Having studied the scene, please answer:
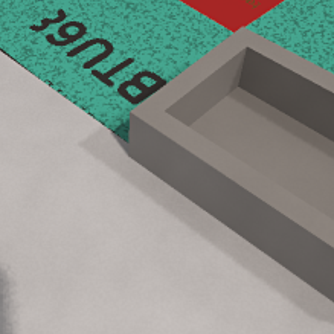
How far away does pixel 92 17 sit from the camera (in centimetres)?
25.9

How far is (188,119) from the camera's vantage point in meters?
0.213

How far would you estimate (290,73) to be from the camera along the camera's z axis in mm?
212

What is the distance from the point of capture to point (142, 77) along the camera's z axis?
0.778 ft

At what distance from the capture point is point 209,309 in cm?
17.6

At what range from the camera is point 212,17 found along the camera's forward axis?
262 millimetres

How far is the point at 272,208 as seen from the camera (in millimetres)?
175
